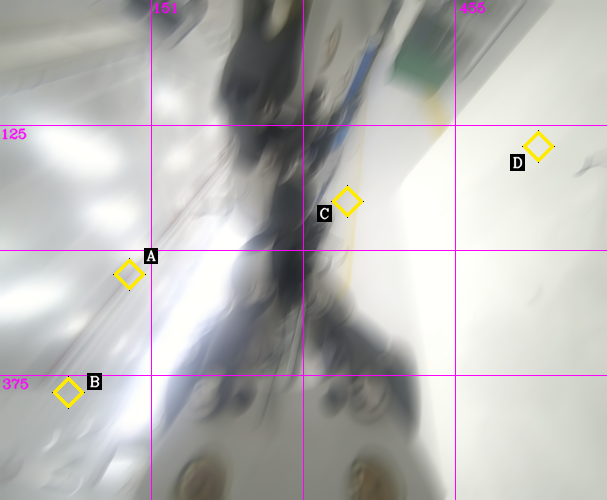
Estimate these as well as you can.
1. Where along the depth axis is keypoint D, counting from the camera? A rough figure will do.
0.3 m.
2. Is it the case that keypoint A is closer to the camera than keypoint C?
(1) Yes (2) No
(2) No
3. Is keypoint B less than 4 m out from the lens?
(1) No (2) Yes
(1) No
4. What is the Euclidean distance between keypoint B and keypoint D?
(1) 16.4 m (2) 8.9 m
(1) 16.4 m
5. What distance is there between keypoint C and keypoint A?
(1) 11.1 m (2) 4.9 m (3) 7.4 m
(1) 11.1 m
